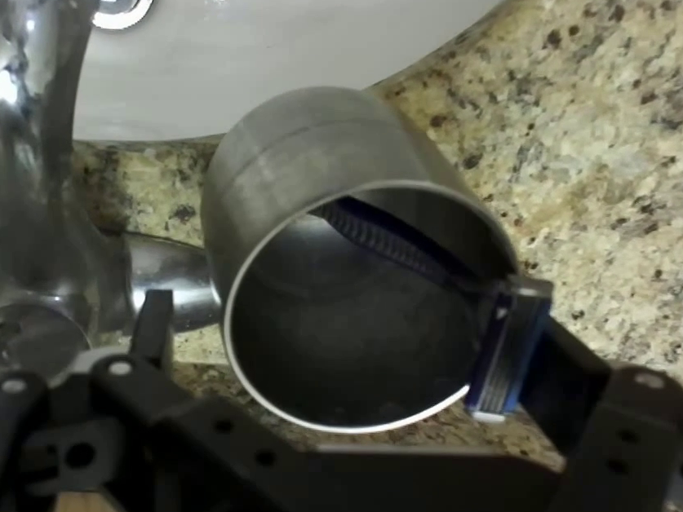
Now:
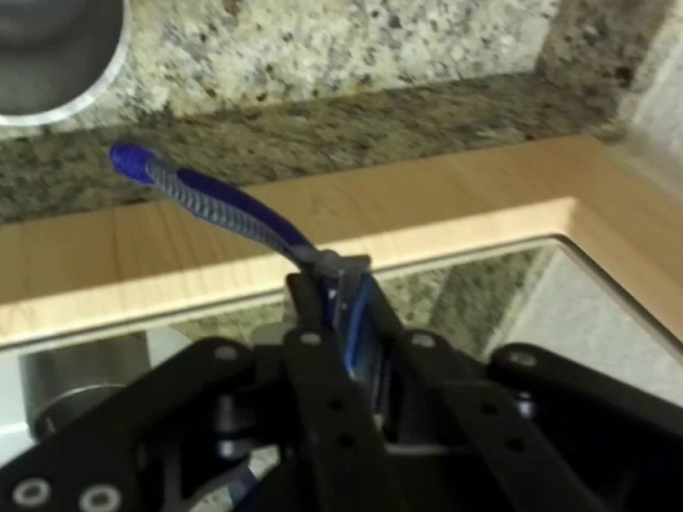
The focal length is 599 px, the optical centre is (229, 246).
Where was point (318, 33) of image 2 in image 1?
[616, 316]
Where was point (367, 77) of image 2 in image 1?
[661, 374]
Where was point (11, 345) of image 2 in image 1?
out of view
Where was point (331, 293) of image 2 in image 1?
on the gripper
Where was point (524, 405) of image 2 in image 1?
on the gripper
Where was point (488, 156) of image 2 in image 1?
out of view
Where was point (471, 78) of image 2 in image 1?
out of view
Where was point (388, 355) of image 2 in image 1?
on the gripper
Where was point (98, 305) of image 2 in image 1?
out of view
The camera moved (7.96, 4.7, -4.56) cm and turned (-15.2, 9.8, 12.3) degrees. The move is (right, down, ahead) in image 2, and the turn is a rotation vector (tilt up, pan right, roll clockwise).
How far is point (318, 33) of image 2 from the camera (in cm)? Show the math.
In image 1: (616, 316)
Lens distortion: small
Corrected for the turn = (616, 316) rotated by (15.2, -9.8, -12.3) degrees = (480, 89)
Parallax in x = 480 - 318 = 162 px
Pixels from centre = 480 - 229 = 251 px
Depth = (focal length · move right - pixels from centre · move ahead) / parallax = (599 · 7.96 - 251 · (-4.56)) / 162 = (4768.04 - (-1144.56)) / 162 = 5912.6 / 162 = 36.5 cm
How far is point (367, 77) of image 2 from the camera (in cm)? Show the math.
In image 1: (661, 374)
Lens distortion: small
Corrected for the turn = (661, 374) rotated by (15.2, -9.8, -12.3) degrees = (520, 135)
Parallax in x = 520 - 367 = 153 px
Pixels from centre = 520 - 229 = 291 px
Depth = (focal length · move right - pixels from centre · move ahead) / parallax = (599 · 7.96 - 291 · (-4.56)) / 153 = (4768.04 - (-1326.96)) / 153 = 6095 / 153 = 39.8 cm
